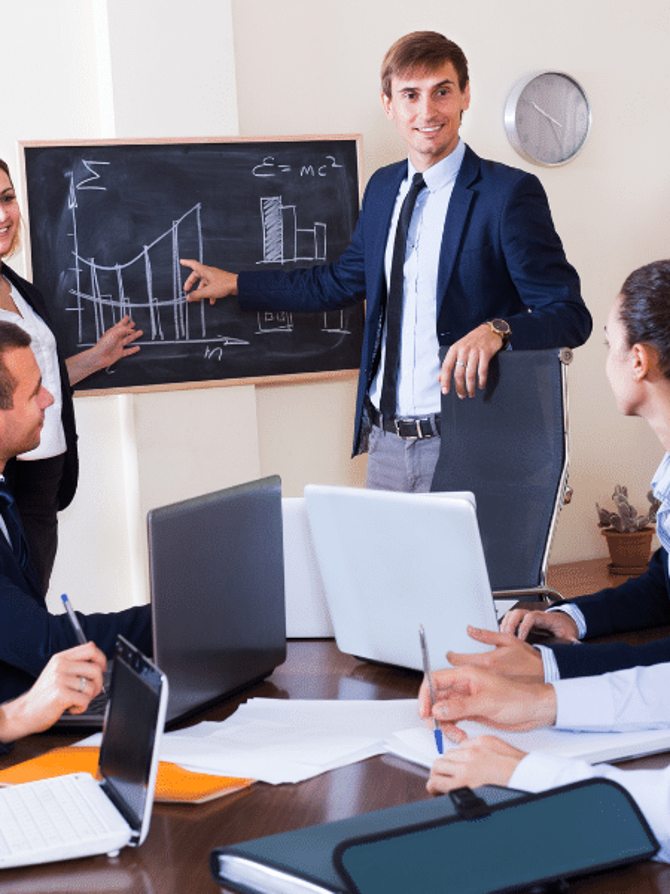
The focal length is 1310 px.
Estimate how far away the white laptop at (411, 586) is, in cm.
195.8
